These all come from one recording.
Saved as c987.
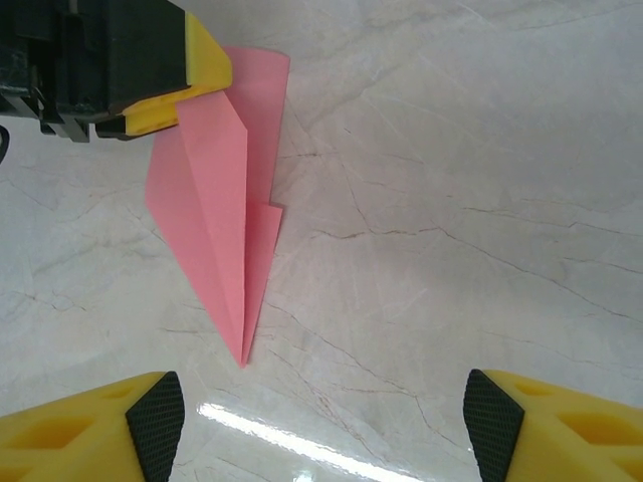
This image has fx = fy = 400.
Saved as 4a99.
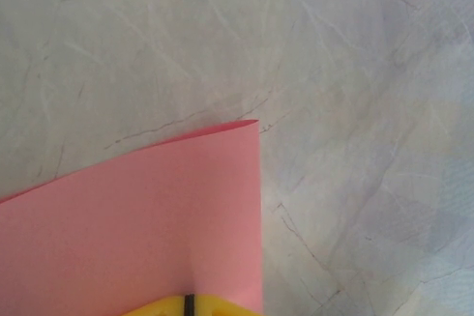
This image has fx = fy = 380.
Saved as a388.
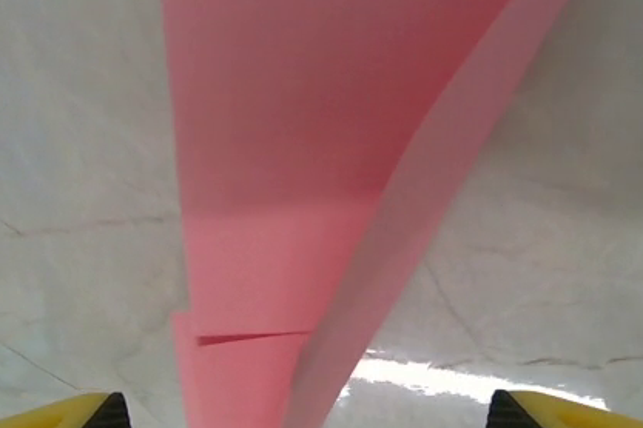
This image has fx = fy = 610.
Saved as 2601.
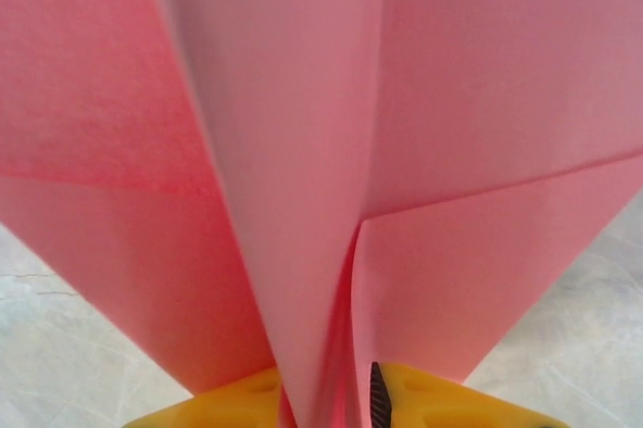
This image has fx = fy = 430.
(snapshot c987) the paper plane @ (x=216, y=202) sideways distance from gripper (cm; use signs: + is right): -6.0
